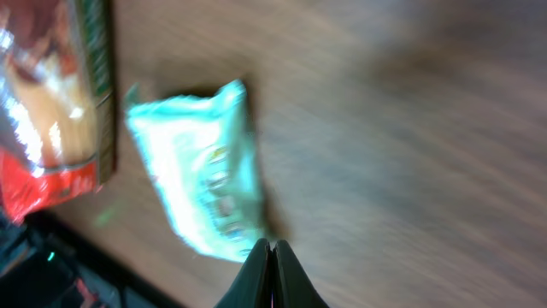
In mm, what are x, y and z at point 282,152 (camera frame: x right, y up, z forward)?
(7, 0, 159)

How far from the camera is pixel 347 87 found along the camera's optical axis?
0.410ft

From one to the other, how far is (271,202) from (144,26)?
0.427 ft

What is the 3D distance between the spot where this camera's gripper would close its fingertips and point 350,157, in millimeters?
70

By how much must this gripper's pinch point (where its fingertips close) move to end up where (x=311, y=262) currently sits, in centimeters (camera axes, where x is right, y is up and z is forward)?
(2.9, -4.2, 10.0)

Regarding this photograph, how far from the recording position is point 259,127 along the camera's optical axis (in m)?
0.157

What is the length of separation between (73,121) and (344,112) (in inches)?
6.59

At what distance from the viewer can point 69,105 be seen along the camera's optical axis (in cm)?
16.8

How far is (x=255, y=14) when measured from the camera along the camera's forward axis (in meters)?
0.127

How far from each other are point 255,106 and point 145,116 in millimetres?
59

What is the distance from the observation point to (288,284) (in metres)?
0.063

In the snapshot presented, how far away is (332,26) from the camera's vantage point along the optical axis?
115 millimetres

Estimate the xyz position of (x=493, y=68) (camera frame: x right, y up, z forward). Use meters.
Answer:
(0.080, 0.031, 0.099)

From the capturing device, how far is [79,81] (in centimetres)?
16.2

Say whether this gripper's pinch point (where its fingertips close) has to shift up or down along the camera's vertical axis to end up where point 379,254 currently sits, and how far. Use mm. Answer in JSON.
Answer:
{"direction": "down", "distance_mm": 26}

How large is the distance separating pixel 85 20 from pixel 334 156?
15.1 cm

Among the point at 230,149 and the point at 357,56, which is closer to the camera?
the point at 357,56

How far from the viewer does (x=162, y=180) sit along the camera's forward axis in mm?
169

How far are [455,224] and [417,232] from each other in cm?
1.8

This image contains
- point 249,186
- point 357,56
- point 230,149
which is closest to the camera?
point 357,56

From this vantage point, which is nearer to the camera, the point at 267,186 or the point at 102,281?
the point at 267,186

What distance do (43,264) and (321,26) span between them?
429mm

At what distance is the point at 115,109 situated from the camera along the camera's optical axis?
0.206 meters

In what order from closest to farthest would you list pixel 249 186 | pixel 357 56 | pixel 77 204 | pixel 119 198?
pixel 357 56 < pixel 249 186 < pixel 119 198 < pixel 77 204

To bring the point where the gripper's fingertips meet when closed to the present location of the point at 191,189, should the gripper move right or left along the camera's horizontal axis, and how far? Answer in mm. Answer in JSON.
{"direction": "left", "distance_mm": 46}

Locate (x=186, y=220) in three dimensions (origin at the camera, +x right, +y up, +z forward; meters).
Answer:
(-0.053, -0.042, 0.174)

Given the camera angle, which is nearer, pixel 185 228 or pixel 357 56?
pixel 357 56
